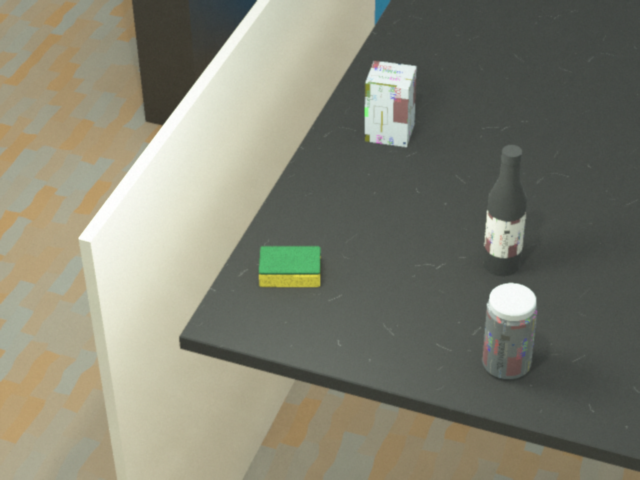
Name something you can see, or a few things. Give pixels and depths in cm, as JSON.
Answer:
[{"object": "jar", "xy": [509, 331], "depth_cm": 213.1}, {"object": "bottle", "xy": [506, 217], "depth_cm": 229.2}]

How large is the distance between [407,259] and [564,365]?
0.330 metres

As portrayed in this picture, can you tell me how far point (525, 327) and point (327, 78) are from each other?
45.18 inches

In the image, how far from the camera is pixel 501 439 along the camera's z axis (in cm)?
329.1

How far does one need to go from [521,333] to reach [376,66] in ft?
2.183

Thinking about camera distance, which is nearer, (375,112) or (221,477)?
(375,112)

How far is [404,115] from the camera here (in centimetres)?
258.5

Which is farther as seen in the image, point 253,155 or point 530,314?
point 253,155

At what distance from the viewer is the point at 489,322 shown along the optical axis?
214.9 centimetres

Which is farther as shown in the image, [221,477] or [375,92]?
[221,477]

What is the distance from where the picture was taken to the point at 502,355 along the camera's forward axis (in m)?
2.166

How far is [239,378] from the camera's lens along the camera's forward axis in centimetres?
303.3

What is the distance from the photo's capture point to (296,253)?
2.372m

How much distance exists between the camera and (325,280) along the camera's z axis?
2.371 metres

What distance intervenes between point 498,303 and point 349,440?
4.043 feet

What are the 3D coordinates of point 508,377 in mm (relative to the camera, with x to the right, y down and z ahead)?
(279, 204, 2194)

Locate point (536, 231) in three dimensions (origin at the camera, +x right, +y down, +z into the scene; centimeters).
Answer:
(35.9, -1.4, 245.5)

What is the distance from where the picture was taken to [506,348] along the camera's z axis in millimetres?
2155
